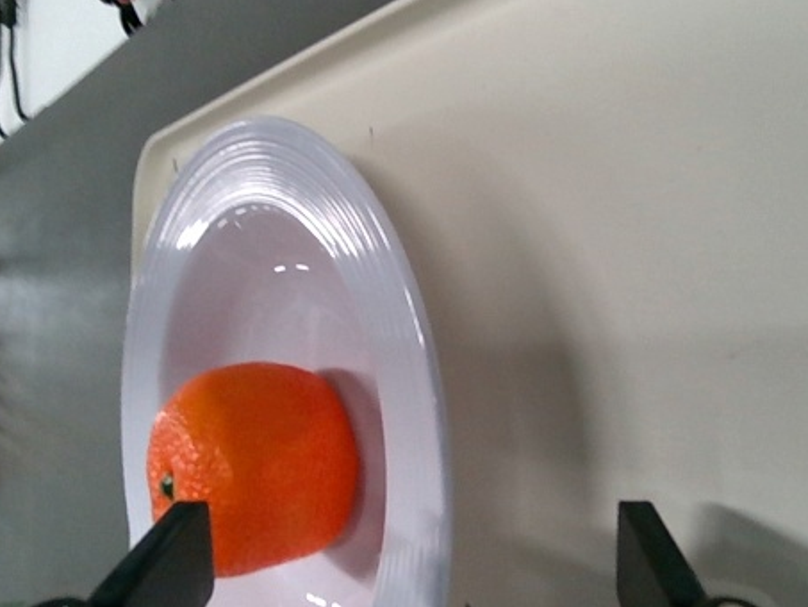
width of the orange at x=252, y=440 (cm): 6.6
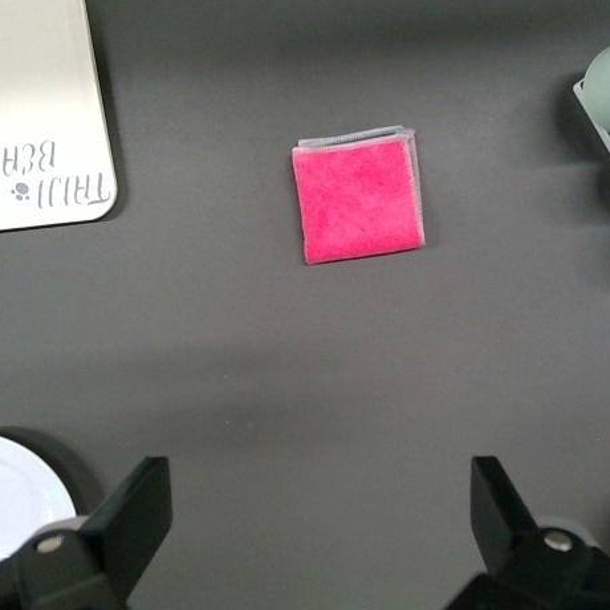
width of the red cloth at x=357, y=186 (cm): 11.9
